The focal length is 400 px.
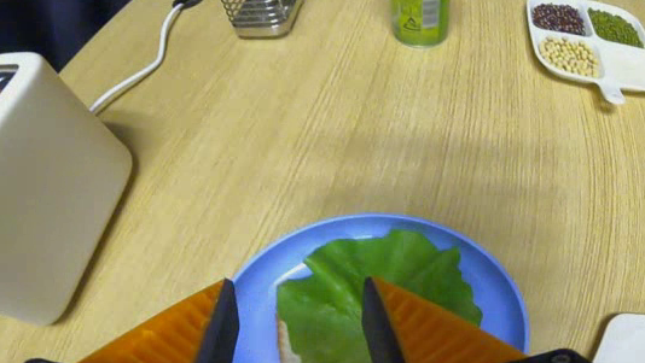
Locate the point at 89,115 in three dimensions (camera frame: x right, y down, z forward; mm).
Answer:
(-186, -55, 275)

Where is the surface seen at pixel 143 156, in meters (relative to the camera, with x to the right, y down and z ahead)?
(-0.181, -0.025, 0.372)

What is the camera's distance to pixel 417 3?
334 millimetres

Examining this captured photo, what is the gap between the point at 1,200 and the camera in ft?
0.667

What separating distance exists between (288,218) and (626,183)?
294 millimetres

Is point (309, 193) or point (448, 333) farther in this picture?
point (309, 193)

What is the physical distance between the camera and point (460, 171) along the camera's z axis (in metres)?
0.311

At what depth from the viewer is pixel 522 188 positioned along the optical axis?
0.292 m

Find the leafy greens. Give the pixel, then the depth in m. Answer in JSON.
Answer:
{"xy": [349, 302], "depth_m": 0.229}

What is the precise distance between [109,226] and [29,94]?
16.6 centimetres

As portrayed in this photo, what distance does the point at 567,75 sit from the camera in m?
0.320

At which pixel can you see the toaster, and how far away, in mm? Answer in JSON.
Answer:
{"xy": [23, 193], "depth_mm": 221}

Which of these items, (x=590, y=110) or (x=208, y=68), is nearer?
(x=590, y=110)

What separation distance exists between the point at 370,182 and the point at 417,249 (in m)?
0.086

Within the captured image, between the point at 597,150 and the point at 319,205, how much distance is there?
0.253 metres

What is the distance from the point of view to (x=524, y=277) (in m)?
0.256

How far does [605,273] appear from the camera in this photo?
9.44 inches

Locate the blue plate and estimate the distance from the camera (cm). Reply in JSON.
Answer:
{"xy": [492, 302], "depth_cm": 23.1}

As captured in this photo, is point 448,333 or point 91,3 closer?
point 448,333

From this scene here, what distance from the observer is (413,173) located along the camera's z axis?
31.8 centimetres
